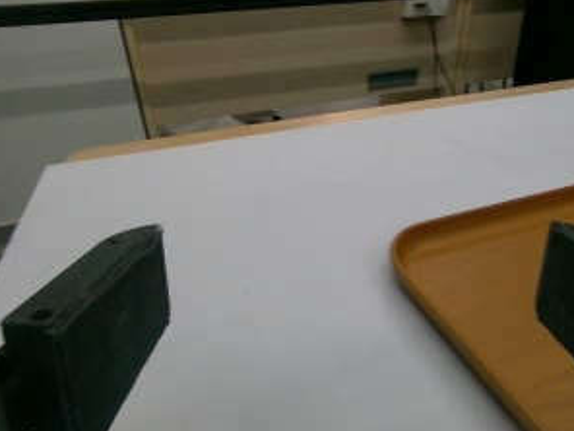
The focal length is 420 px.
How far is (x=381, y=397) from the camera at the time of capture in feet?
0.518

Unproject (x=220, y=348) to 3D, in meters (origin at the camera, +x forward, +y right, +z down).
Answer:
(0.185, -0.029, 0.058)

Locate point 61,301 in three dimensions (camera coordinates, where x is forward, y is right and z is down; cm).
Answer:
(6.5, -3.4, 1.3)

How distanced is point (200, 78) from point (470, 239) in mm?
1245

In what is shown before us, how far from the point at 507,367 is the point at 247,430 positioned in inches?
4.09

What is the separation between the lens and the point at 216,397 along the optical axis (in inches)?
6.44

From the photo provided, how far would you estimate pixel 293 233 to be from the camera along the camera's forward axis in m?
0.261

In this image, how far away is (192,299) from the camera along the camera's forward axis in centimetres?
21.3

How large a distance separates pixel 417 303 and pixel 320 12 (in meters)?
1.328

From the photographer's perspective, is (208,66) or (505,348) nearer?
(505,348)

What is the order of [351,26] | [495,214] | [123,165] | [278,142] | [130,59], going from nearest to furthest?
[495,214] → [123,165] → [278,142] → [130,59] → [351,26]

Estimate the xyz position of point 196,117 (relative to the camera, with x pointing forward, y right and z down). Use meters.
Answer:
(1.402, -0.296, -0.323)

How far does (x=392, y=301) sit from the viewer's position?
203mm

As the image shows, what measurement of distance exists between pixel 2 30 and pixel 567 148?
4.263ft

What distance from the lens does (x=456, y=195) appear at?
0.953 feet

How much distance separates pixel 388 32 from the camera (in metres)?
1.425

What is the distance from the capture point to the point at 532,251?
0.739 ft

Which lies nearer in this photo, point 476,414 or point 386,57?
point 476,414

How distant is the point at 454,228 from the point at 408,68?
1.432m

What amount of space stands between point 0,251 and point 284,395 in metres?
1.502

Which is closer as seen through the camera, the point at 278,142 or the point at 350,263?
the point at 350,263

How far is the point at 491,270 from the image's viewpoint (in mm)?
214

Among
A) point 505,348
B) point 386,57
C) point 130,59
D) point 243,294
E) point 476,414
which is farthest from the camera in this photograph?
point 386,57
